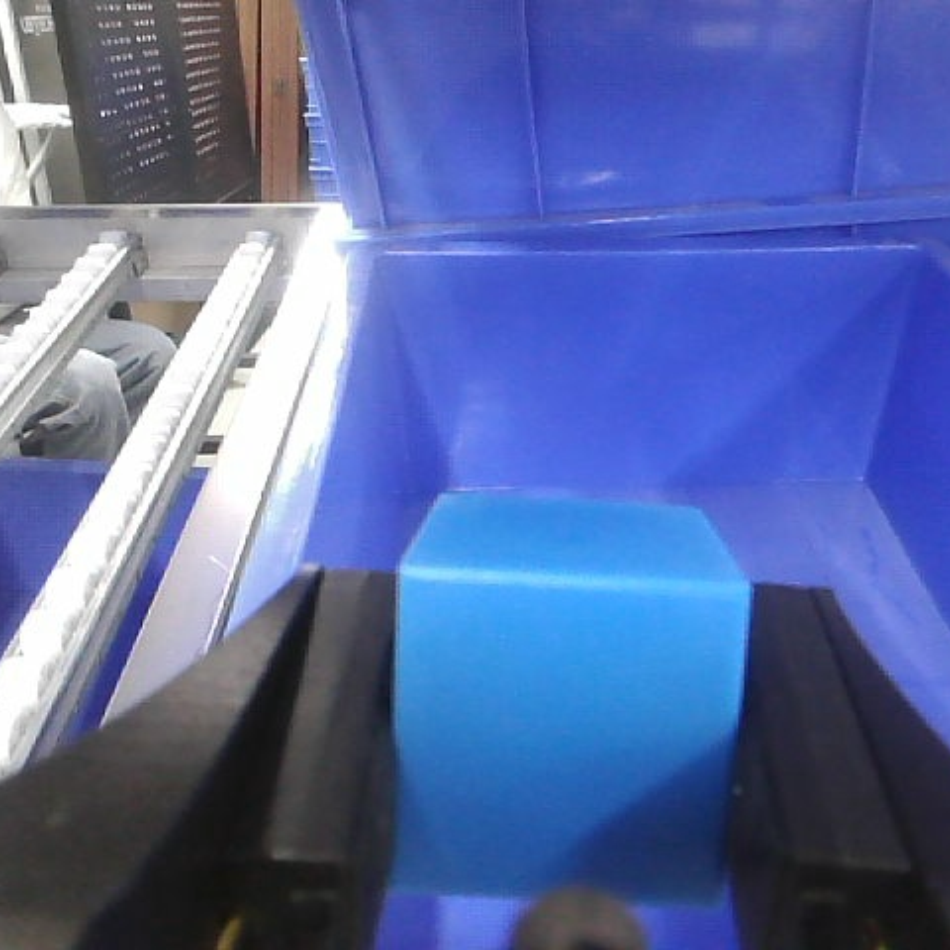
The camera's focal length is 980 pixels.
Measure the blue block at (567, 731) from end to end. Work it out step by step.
Real size ≈ 4.2 cm
Endpoints: (560, 883), (579, 500)
Size in pixels = √((579 − 560)² + (883 − 500)²) = 383 px
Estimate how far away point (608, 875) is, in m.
0.103
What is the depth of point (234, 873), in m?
0.079
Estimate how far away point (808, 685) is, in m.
0.094
